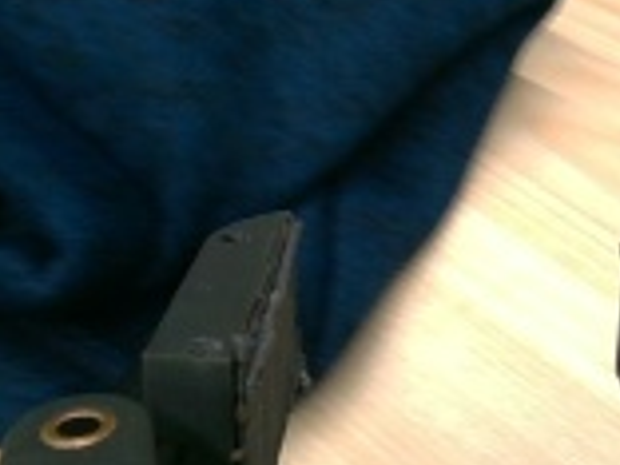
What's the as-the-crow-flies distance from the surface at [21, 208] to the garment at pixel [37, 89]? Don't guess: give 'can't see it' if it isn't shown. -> 2.6 cm
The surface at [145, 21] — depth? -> 18.7 cm
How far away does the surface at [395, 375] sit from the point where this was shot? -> 18.3 cm
